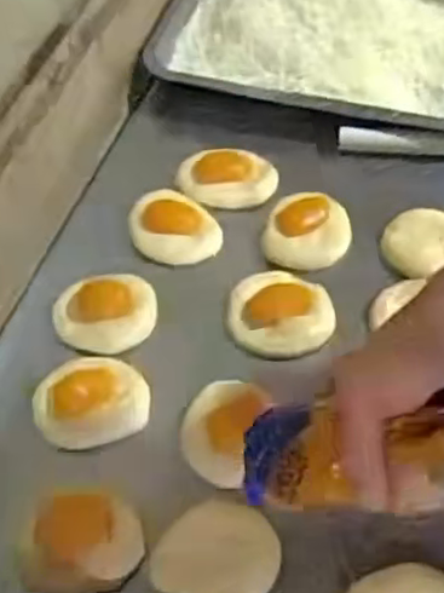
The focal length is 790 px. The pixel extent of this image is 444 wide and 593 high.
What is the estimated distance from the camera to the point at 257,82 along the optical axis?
0.73m

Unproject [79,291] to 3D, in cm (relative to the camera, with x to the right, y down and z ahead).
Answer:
(-11.2, -0.6, 62.7)

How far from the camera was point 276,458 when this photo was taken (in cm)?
45.0

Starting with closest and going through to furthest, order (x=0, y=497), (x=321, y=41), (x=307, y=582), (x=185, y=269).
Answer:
(x=307, y=582) → (x=0, y=497) → (x=185, y=269) → (x=321, y=41)

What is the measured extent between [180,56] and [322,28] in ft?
0.47

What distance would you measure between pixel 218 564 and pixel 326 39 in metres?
0.47

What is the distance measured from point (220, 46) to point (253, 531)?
455 mm

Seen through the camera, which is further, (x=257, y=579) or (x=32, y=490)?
(x=32, y=490)

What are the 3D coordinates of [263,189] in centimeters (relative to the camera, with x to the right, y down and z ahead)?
(3.6, -9.3, 67.6)

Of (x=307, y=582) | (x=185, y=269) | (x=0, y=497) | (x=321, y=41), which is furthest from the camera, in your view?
(x=321, y=41)

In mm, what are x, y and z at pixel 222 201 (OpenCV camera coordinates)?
(0, -82, 673)

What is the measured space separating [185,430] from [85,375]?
83 mm

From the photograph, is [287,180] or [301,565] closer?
[301,565]

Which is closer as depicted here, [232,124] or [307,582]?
[307,582]

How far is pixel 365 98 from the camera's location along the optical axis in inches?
27.93

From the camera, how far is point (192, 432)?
56.1cm

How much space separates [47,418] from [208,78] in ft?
1.14

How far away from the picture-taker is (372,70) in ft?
2.35

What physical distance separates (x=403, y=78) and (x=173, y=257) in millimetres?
282

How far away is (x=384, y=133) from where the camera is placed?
68.5 cm

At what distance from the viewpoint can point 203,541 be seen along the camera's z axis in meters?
0.52

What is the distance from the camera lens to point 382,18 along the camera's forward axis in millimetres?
742

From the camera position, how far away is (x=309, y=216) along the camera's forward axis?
64.4cm
